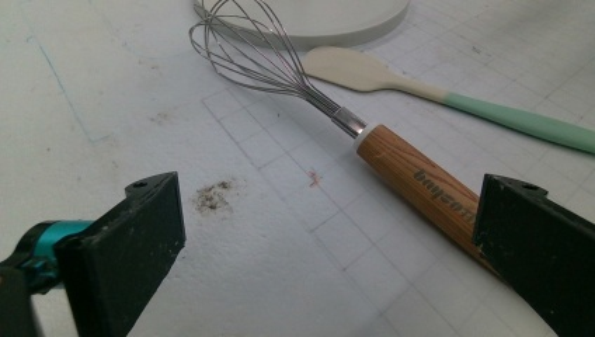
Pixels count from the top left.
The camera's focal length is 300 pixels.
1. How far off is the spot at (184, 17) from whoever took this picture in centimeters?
26.7 cm
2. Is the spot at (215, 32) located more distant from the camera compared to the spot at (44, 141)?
yes
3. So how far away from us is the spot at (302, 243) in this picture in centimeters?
14.7 cm
